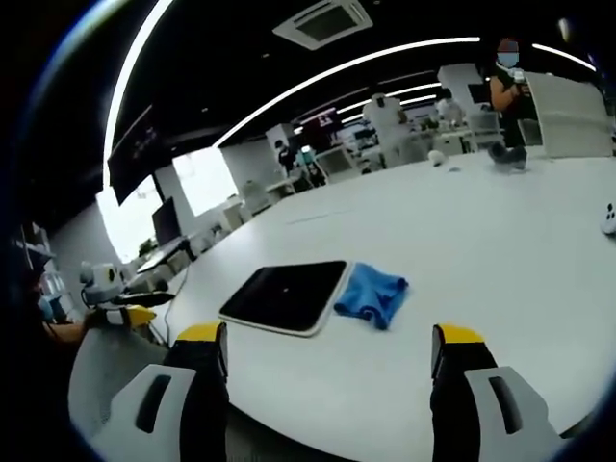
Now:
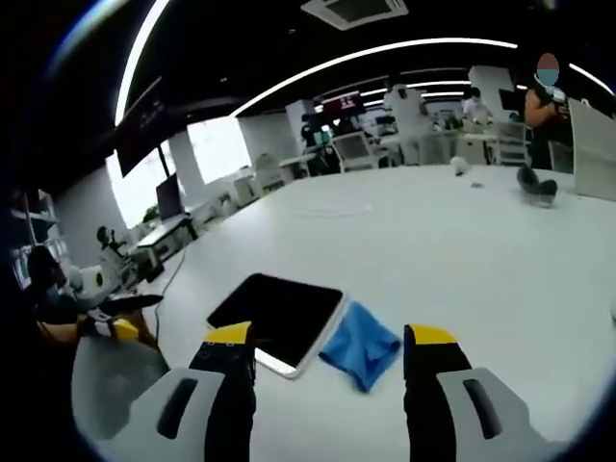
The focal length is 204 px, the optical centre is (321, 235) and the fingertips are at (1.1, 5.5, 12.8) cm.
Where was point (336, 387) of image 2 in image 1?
[354, 331]
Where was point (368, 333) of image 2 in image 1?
[376, 280]
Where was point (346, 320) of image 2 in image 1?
[354, 277]
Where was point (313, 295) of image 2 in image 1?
[318, 270]
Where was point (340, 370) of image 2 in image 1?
[356, 317]
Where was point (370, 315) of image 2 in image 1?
[374, 270]
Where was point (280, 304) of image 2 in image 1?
[288, 284]
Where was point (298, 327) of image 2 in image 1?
[309, 296]
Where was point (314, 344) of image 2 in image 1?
[326, 305]
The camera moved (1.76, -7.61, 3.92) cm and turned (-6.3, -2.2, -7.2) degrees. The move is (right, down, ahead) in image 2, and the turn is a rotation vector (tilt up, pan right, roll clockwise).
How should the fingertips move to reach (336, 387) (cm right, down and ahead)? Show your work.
Same point in image 1: (354, 331)
Lens distortion: too large to triangulate
Estimated depth: about 17.9 cm
Right of the camera: about 1.7 cm
Down from the camera: about 16.8 cm
From the fingertips = (right, down, depth) - fingertips = (1.7, 16.8, 17.9) - (1.1, 5.5, 12.8) = (0.6, 11.3, 5.1) cm
Between the fingers? no
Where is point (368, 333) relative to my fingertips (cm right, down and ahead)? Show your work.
Same point in image 1: (376, 280)
Lens distortion: too large to triangulate
Estimated depth: about 21.6 cm
Right of the camera: about 5.5 cm
Down from the camera: about 11.5 cm
From the fingertips = (right, down, depth) - fingertips = (5.5, 11.5, 21.6) - (1.1, 5.5, 12.8) = (4.4, 6.0, 8.8) cm
Between the fingers? no
